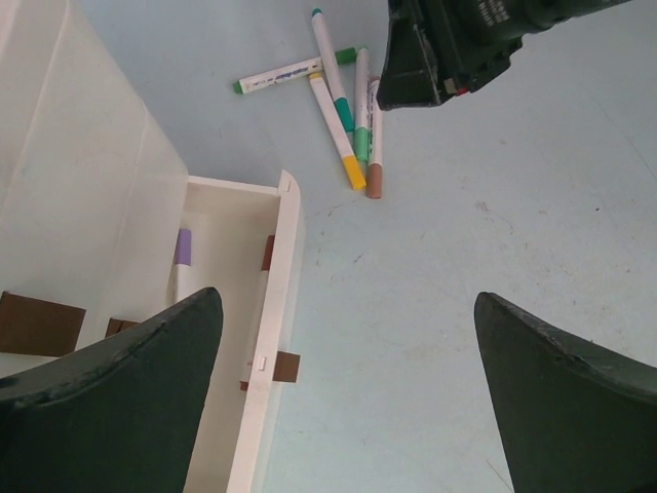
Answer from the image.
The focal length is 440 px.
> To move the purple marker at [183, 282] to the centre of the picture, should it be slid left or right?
Right
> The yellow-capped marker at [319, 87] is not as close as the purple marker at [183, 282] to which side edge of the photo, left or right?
Left
